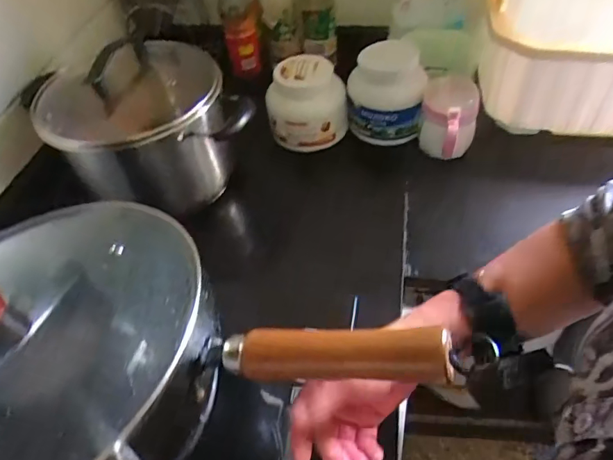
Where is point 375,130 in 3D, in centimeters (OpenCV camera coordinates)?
(10.6, -15.3, 70.6)

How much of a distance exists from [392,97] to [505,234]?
0.271m

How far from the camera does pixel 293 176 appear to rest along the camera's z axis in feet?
2.451

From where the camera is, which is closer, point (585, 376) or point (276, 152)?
point (585, 376)

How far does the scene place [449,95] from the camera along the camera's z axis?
0.658 m

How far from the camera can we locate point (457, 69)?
0.777 metres

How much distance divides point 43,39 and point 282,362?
0.939m

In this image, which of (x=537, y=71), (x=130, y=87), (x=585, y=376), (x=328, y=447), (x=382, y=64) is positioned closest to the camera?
(x=585, y=376)

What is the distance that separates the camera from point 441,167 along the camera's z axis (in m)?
0.699

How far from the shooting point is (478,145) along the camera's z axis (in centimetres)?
72.5

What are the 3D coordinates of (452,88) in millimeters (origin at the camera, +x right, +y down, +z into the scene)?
(208, -201, 648)

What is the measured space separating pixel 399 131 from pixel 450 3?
26.5 centimetres

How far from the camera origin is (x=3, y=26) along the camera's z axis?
36.08 inches

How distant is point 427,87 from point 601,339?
48.9cm

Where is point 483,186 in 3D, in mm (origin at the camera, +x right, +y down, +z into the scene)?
(271, -66, 693)

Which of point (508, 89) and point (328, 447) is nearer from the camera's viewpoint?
point (328, 447)

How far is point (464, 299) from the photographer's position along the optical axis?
373 millimetres

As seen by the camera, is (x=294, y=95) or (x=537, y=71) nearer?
(x=537, y=71)

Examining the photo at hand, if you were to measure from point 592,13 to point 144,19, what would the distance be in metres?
0.754

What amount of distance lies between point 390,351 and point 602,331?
0.384ft

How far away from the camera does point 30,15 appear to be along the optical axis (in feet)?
2.970

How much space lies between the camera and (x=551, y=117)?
655 millimetres

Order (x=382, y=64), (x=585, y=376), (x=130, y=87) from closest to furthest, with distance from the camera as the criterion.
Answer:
(x=585, y=376) < (x=130, y=87) < (x=382, y=64)
